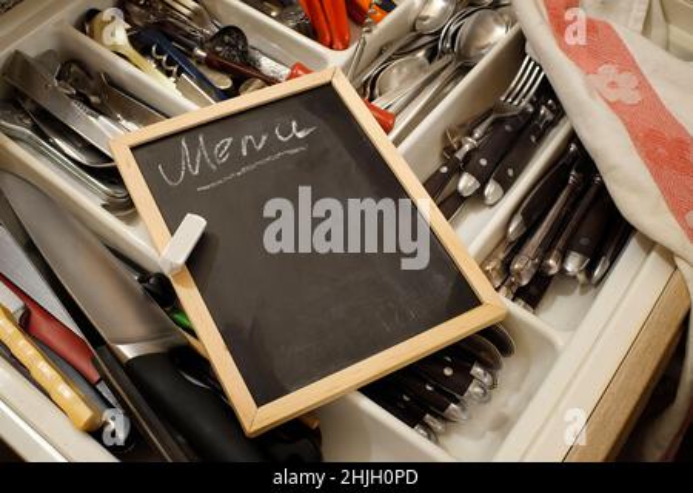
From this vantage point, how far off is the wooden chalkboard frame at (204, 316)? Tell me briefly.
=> About 72.9 centimeters from the camera.
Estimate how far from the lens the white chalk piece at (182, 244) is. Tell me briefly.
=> It's 74.1 centimeters away.
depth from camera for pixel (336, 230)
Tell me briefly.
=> Its depth is about 78.3 centimeters.
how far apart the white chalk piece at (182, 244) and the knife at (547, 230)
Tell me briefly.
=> It's about 32.2 centimeters.
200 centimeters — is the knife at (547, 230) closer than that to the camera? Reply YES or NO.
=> YES
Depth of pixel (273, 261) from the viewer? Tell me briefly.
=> Somewhere near 76.4 centimeters.
